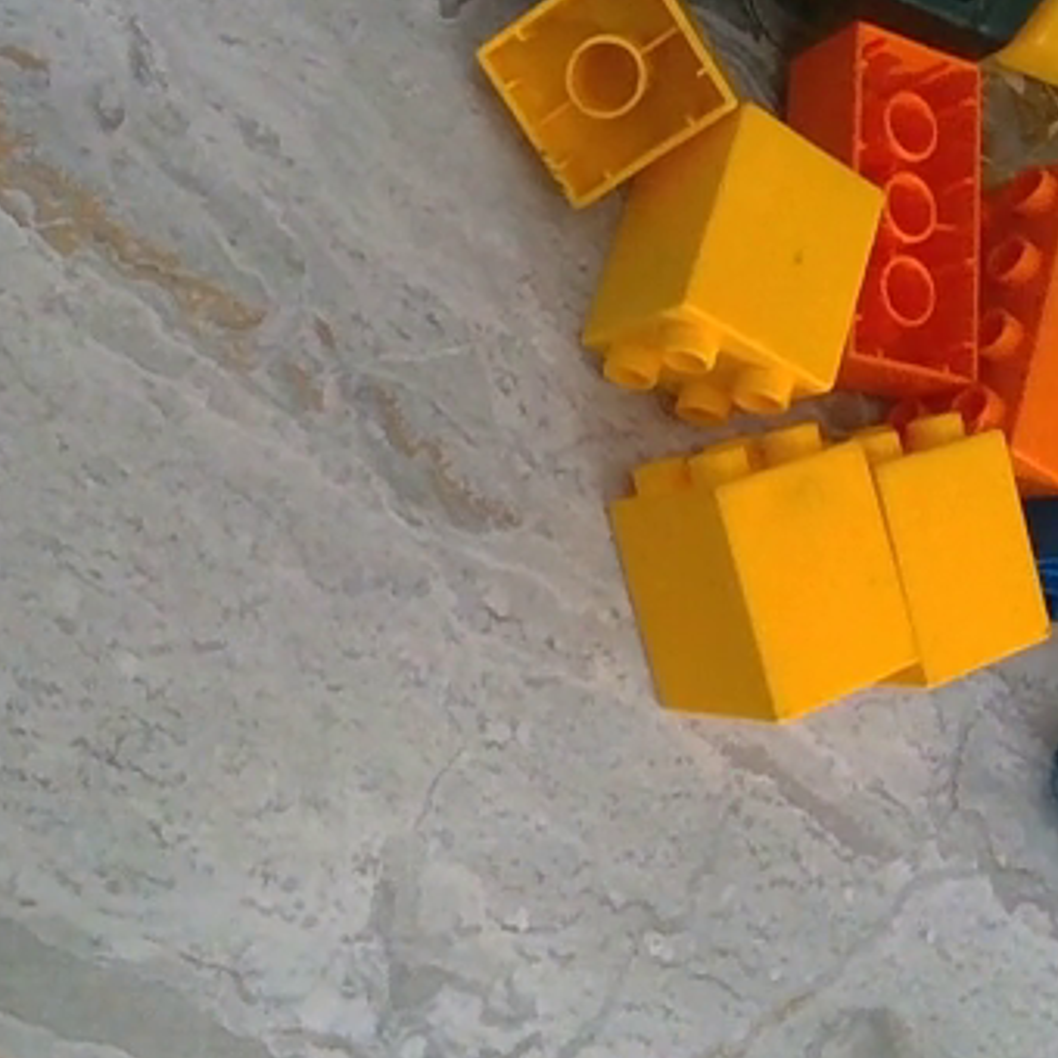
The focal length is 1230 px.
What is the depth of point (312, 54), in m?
0.200
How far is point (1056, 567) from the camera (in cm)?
22.5
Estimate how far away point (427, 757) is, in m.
0.196
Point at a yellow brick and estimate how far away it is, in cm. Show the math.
Position in the image: (950, 486)
Opposite edges: (943, 418), (978, 668)
Size in pixels = sqrt((978 - 943)**2 + (668 - 418)**2) = 252 px
Actual size ~ 4.3 cm
Distance from the camera = focal length * actual size / size in pixels = 1230 * 4.3 / 252 = 21.0 cm
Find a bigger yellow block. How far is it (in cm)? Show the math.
Position in the image: (751, 546)
Opposite edges: (727, 442), (797, 713)
Size in pixels = sqrt((797 - 727)**2 + (713 - 442)**2) = 280 px
Actual size ~ 4.4 cm
Distance from the camera = focal length * actual size / size in pixels = 1230 * 4.4 / 280 = 19.3 cm
